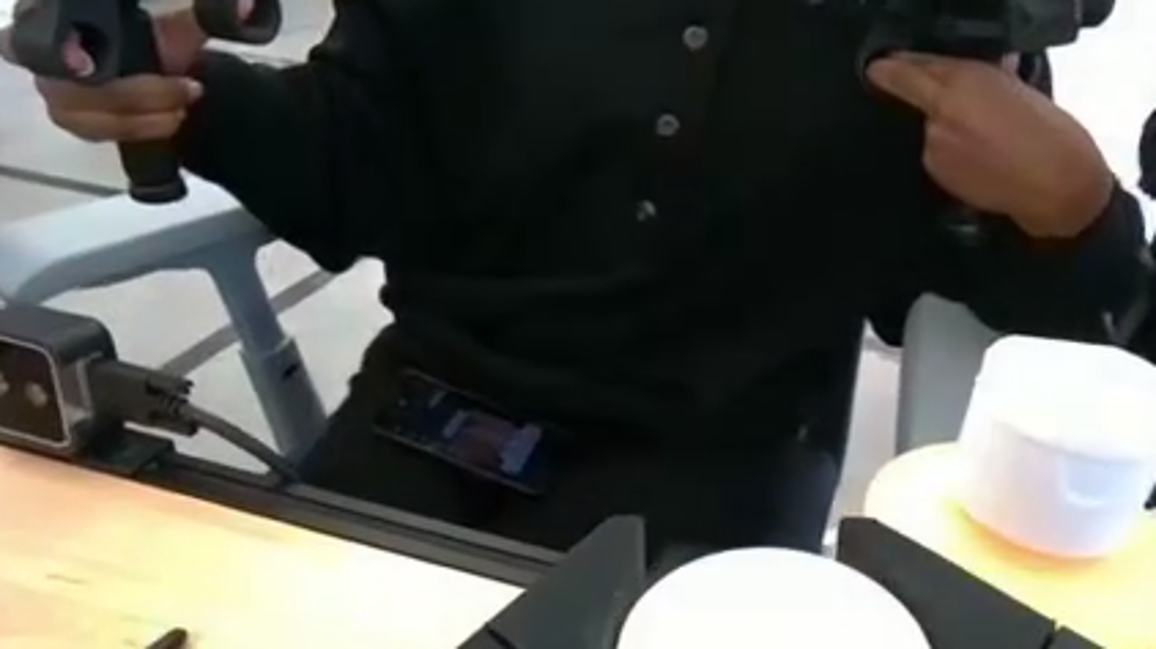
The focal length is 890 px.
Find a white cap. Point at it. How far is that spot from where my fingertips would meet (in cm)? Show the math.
Where the fingertips would meet: pixel (747, 565), depth ≈ 11.0 cm
White cap: pixel (1075, 425), depth ≈ 11.9 cm
Forward = object depth − fingertip depth = 11.9 − 11.0 = 0.9 cm
Right of the fingertips ≈ 4.5 cm
Down from the fingertips ≈ -1.7 cm
Straight-line distance = √(forward² + right² + down²) = √(0.9² + 4.5² + (-1.7)²) = 4.9 cm
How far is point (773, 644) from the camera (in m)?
0.08
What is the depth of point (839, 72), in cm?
53.2
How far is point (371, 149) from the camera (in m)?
0.56
